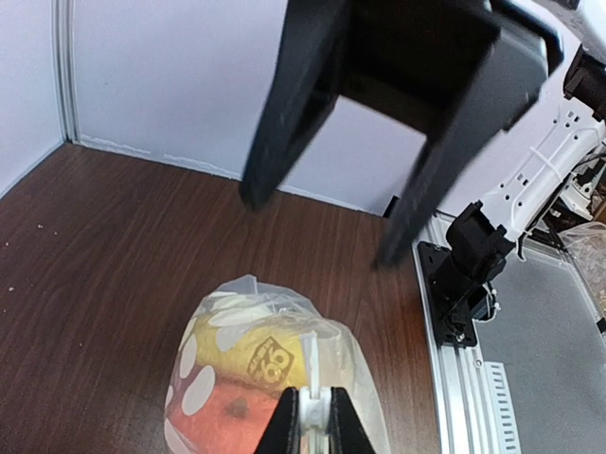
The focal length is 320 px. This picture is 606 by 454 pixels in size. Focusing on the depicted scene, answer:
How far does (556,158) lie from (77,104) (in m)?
0.818

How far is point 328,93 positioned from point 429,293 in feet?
1.306

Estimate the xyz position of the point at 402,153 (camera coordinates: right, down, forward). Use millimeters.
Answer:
(168, -152, 554)

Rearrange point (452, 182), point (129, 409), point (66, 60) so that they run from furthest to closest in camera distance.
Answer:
point (66, 60)
point (129, 409)
point (452, 182)

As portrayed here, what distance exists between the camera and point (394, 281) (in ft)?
1.514

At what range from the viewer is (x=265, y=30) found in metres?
0.421

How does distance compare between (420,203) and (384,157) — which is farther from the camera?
(384,157)

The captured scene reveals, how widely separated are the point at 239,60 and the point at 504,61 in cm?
48.1

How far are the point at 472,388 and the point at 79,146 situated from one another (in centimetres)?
78.1

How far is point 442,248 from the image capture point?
21.24 inches

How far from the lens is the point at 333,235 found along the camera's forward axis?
1.640 ft

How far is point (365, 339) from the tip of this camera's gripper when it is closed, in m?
0.298

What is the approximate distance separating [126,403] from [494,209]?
1.520 feet

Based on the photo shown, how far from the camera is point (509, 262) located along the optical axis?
0.579m

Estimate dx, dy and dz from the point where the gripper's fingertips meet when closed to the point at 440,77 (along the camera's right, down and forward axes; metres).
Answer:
(0.048, -0.113, 0.010)

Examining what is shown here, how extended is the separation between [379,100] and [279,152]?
0.229 feet

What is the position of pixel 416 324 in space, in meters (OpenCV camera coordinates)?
(0.144, 0.121, 0.409)

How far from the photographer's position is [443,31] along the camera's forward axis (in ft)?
0.281

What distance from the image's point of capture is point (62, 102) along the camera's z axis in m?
0.471

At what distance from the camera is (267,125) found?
3.24 inches

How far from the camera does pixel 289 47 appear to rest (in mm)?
79

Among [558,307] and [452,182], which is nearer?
[452,182]

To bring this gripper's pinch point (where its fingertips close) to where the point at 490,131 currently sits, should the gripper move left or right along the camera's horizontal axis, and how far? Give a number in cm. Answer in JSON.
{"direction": "right", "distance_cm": 4.7}

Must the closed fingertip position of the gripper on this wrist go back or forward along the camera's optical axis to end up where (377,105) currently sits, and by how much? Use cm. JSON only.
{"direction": "forward", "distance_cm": 4.2}

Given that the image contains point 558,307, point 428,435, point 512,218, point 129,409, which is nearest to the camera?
point 129,409

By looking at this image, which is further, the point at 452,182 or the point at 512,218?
the point at 512,218

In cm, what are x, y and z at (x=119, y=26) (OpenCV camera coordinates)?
(-33.4, -36.6, 40.4)
